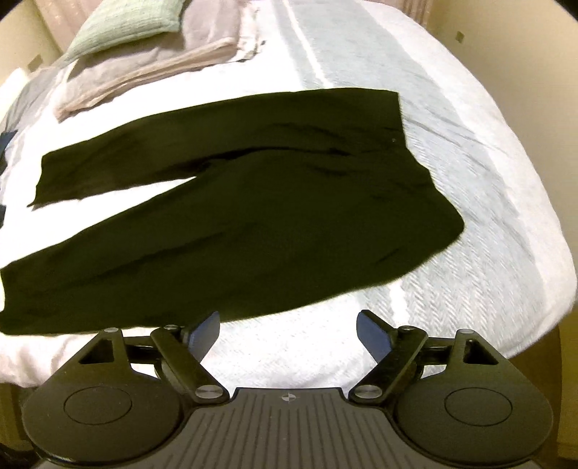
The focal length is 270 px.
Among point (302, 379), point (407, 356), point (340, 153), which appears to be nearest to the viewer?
point (407, 356)

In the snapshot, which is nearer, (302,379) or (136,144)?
(302,379)

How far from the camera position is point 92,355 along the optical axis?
2.69 inches

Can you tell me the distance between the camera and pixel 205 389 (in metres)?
0.060

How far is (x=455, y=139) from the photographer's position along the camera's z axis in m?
0.468

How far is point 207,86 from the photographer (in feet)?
1.964

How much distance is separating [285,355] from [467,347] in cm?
30.2

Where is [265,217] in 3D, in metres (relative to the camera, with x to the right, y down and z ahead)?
(-0.029, -0.050, 0.419)

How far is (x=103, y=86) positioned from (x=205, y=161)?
555 mm

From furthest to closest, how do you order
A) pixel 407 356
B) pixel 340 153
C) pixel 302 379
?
1. pixel 340 153
2. pixel 302 379
3. pixel 407 356

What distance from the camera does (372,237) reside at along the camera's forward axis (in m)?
0.397

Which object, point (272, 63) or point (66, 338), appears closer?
point (66, 338)

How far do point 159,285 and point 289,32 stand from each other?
0.868m

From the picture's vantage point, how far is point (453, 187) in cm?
41.7

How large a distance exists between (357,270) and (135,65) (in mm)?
831

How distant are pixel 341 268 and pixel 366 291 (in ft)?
0.166

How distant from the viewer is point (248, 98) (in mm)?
533

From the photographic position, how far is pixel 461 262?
0.364 metres

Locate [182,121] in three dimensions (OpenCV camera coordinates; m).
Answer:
(-0.225, -0.283, 0.518)

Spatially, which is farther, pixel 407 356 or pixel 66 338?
pixel 66 338

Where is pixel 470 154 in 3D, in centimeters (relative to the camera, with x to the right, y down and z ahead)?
(40.5, -20.5, 45.0)

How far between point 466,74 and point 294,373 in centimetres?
92.2

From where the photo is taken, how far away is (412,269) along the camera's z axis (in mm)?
373
